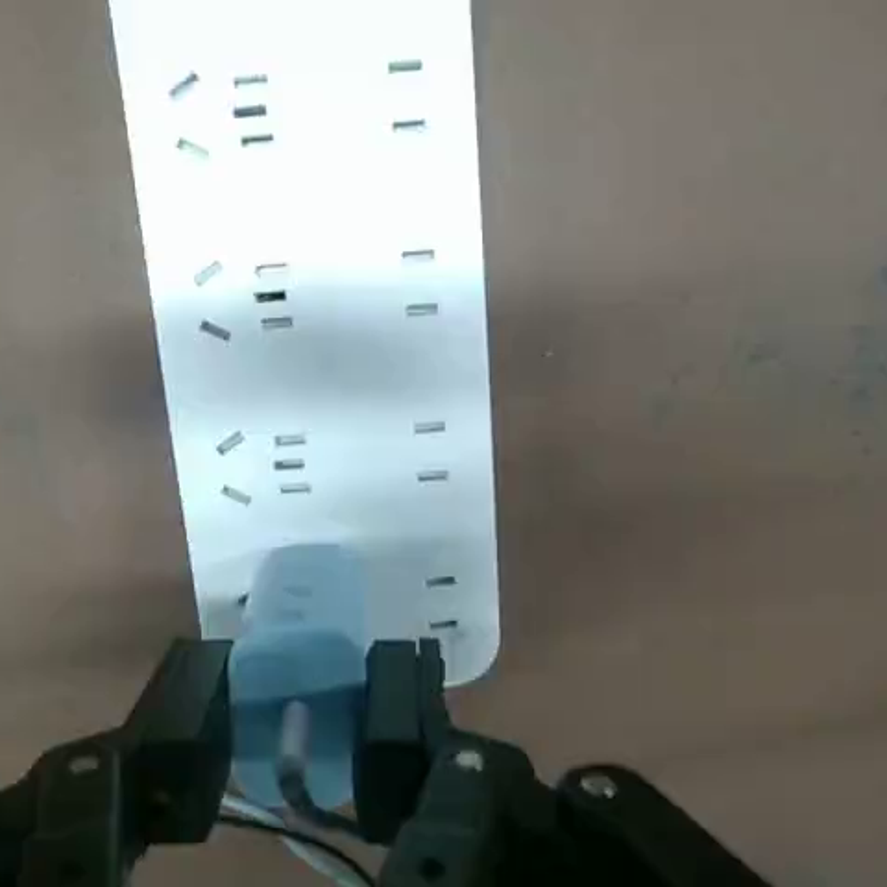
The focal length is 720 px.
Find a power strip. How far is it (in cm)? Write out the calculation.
Pixel: (307, 279)
Opposite edges: (160, 352), (487, 332)
Size in pixels = sqrt((487 - 160)**2 + (352 - 332)**2) = 328 px
Real size ~ 8.0 cm
Depth = focal length * real size / size in pixels = 720 * 8.0 / 328 = 17.6 cm
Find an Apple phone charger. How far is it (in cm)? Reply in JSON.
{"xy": [300, 653], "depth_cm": 13.3}
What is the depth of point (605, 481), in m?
0.207
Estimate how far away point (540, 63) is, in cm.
18.1
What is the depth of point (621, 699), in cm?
22.5
